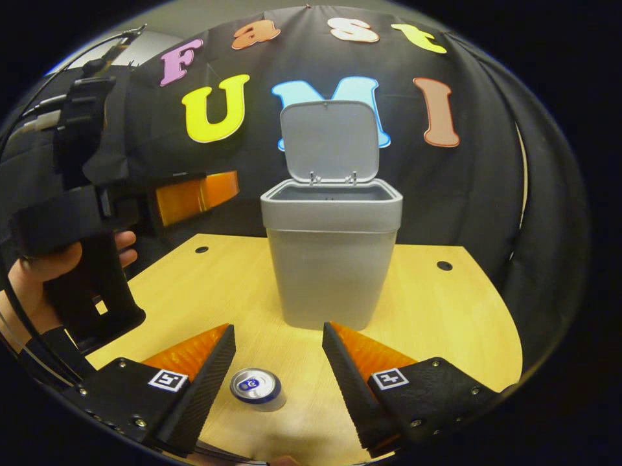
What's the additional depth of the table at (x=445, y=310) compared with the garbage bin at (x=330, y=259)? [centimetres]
10.6 centimeters

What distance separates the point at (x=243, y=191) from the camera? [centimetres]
69.3 centimeters

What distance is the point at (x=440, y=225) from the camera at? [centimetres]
65.1 centimeters

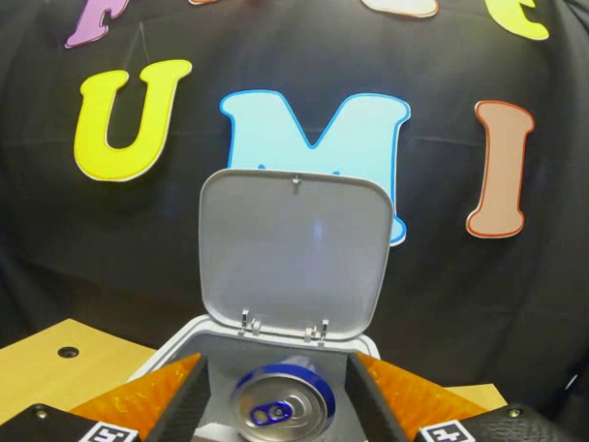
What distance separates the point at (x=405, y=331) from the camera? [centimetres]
54.6 centimeters

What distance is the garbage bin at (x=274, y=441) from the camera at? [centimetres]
14.3 centimeters

